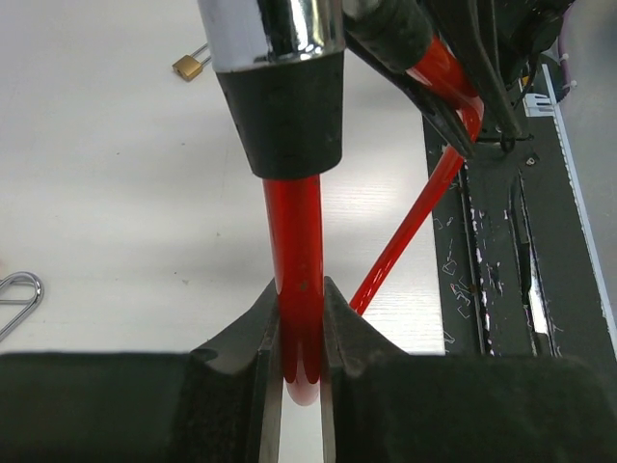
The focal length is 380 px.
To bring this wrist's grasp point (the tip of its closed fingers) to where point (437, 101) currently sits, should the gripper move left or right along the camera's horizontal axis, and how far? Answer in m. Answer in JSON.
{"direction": "right", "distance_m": 0.052}

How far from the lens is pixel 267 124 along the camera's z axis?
7.2 centimetres

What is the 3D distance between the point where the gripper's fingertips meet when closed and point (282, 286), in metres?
0.05

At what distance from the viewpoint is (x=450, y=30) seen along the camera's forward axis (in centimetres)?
12.5

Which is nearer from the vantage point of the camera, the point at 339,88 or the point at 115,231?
the point at 339,88

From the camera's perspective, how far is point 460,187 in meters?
0.45

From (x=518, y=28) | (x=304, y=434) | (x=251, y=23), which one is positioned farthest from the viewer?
(x=518, y=28)

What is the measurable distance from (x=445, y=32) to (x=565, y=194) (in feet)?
1.27

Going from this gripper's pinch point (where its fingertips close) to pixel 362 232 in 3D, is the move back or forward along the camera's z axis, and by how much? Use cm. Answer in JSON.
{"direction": "forward", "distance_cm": 26.4}

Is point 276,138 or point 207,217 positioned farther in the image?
point 207,217

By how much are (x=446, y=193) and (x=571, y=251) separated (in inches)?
5.68

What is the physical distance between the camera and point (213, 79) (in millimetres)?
491

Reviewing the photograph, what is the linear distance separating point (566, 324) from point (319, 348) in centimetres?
37.0

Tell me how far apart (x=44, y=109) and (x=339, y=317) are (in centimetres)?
54.5

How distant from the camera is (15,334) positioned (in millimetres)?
377

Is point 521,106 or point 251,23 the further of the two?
point 521,106

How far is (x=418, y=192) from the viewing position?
0.43 metres

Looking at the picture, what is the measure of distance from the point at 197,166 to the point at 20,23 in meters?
0.36

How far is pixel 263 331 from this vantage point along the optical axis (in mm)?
92

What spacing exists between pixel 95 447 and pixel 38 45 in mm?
667

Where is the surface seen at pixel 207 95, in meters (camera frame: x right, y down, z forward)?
(-0.133, -0.183, 0.482)

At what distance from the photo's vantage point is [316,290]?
0.10 meters

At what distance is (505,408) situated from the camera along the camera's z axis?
0.03 metres

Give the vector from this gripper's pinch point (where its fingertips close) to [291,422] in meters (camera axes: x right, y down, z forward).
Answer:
(-0.014, 0.154, 0.198)

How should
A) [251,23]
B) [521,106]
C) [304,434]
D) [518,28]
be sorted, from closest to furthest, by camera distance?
1. [251,23]
2. [304,434]
3. [518,28]
4. [521,106]

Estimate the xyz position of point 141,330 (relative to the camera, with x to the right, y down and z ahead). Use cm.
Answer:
(-17.2, 9.5, 37.7)

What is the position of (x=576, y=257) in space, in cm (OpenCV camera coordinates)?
(28.6, 2.2, 39.8)
